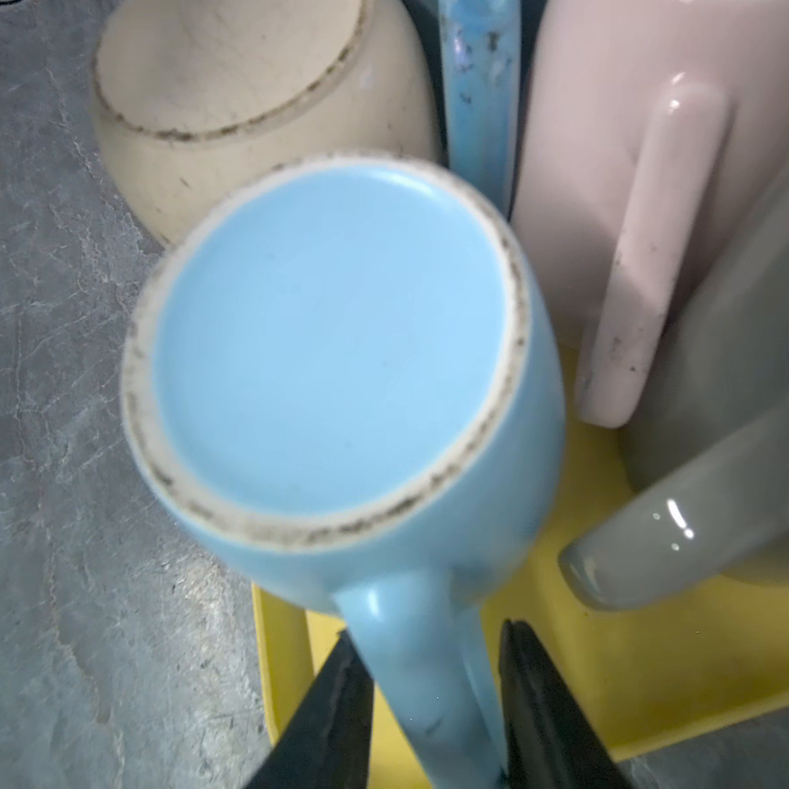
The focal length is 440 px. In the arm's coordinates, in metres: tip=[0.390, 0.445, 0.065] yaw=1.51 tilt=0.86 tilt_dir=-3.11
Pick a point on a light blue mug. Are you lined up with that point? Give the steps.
Light blue mug: pixel (323, 356)
Where the gripper would land if it went straight down: (446, 624)
Offset right in the picture: about -0.008 m
Offset up in the picture: about 0.038 m
Picture right, in the arm's axes = (cos(yaw), sin(yaw)) = (cos(1.51), sin(1.51)) = (0.061, 0.998)
Picture up, in the arm's axes = (-sin(yaw), cos(yaw)) = (-0.998, 0.061)
Move = offset right * picture right + offset up * picture up = -0.008 * (0.061, 0.998) + 0.038 * (-0.998, 0.061) = (-0.038, -0.006) m
Goal = tip + move = (0.390, 0.445) + (-0.038, -0.006) = (0.352, 0.439) m
Length of the move = sqrt((-0.038)^2 + (-0.006)^2) = 0.038 m
Lined up (within 0.02 m)? 0.038 >= 0.02, so no
